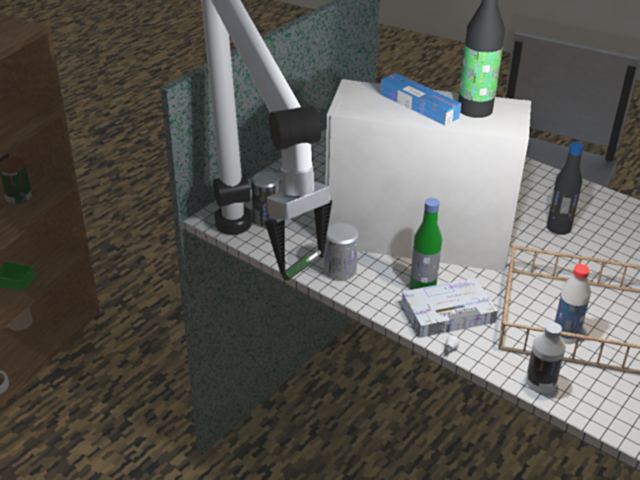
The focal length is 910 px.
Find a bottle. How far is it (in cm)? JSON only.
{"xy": [546, 359], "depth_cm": 172.2}
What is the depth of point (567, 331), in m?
1.86
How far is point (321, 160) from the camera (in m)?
2.43
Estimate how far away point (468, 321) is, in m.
1.91
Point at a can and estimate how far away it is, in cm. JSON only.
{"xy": [260, 193], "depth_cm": 212.5}
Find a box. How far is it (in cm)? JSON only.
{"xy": [420, 99], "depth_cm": 191.4}
